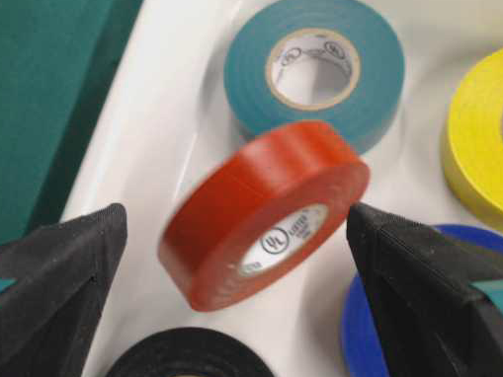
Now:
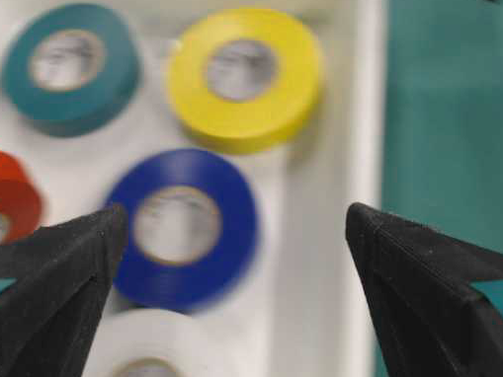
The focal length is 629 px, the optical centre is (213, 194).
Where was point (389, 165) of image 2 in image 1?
out of view
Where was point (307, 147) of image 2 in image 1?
out of view
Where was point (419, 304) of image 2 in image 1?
on the gripper
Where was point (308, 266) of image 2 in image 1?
out of view
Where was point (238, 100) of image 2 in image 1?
out of view
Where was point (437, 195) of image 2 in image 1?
out of view
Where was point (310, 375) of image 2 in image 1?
out of view
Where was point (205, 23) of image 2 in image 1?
out of view
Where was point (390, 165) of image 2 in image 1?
out of view
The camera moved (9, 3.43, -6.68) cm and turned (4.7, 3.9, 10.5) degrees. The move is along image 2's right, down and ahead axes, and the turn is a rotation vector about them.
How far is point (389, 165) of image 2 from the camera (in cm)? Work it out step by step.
In image 1: out of view, so can't triangulate
Estimated depth ≈ 29.1 cm
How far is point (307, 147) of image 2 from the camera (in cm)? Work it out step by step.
In image 1: out of view, so can't triangulate
Estimated depth ≈ 29.9 cm
